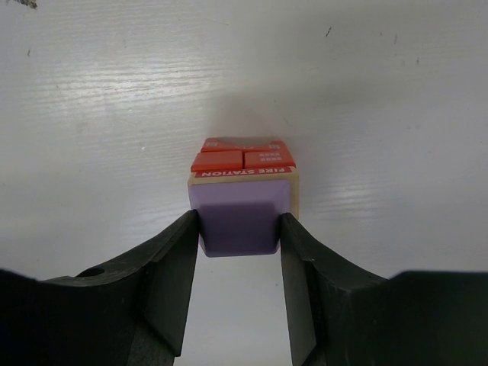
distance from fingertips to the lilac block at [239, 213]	9 mm
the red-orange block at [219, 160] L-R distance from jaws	left: 13 mm
